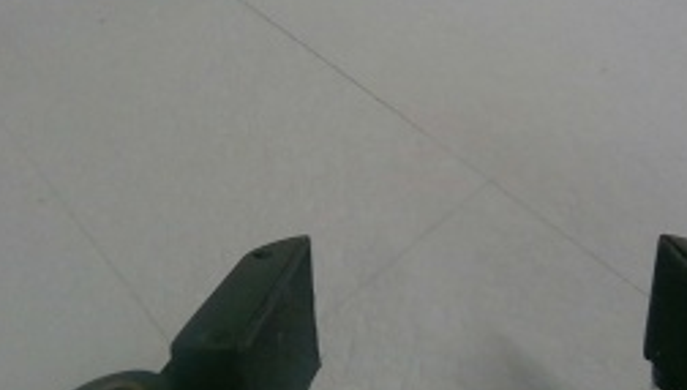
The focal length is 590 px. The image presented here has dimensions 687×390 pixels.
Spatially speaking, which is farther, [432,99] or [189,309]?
[432,99]

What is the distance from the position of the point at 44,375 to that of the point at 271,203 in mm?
71

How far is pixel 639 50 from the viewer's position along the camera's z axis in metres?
0.193

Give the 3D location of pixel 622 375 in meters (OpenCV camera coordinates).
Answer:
(0.065, 0.042, 0.128)

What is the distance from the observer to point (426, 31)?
0.702 ft

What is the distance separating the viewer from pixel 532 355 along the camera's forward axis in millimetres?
135

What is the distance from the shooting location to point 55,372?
153mm

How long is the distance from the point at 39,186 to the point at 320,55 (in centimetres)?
9.7

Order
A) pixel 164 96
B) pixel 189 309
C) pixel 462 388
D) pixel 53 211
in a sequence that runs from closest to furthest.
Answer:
pixel 462 388 < pixel 189 309 < pixel 53 211 < pixel 164 96

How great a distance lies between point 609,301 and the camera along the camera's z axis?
0.140 m

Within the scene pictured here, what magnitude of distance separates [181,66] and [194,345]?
0.166 meters

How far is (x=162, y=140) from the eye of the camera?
0.198 m

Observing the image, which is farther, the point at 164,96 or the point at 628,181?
the point at 164,96

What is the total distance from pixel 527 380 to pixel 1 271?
0.473 ft

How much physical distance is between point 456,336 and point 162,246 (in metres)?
0.086

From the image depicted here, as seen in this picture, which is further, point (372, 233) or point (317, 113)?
point (317, 113)

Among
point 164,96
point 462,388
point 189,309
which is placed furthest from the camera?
point 164,96

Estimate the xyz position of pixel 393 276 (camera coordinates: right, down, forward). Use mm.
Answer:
(14, 22, 154)

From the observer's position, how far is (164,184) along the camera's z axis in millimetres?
187

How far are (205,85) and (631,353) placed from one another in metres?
0.158

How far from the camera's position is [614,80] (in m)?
0.187

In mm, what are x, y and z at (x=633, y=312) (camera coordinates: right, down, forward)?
(72, 29, 137)

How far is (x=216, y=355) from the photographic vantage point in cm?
7.0
